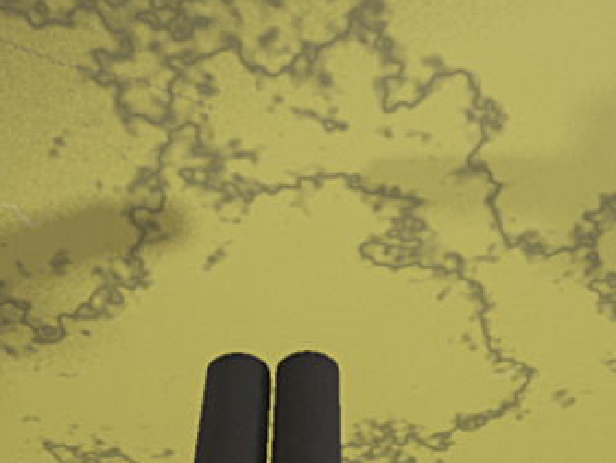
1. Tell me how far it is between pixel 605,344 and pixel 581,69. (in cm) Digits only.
8.5
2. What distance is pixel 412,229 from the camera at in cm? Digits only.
19.5
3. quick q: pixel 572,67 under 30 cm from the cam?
Yep
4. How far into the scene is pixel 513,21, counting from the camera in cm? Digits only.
16.2
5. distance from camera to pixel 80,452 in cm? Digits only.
24.4
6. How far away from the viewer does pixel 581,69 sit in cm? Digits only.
16.8
